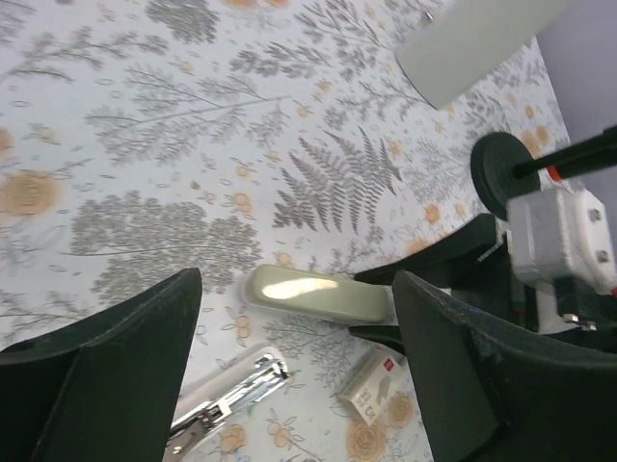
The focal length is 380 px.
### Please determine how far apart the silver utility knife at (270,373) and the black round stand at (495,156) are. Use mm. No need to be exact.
The estimated distance from the black round stand at (495,156) to the silver utility knife at (270,373) is 363 millimetres.

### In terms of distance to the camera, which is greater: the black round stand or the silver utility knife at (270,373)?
Between the black round stand and the silver utility knife at (270,373), the more distant from the lens is the black round stand.

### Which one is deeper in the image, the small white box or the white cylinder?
As for the white cylinder and the small white box, the farther away is the white cylinder.

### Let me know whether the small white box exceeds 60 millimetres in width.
No

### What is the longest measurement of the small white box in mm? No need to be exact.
Tip to tip, the small white box measures about 53 millimetres.

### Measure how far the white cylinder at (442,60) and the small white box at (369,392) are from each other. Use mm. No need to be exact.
The actual distance between the white cylinder at (442,60) and the small white box at (369,392) is close to 335 millimetres.

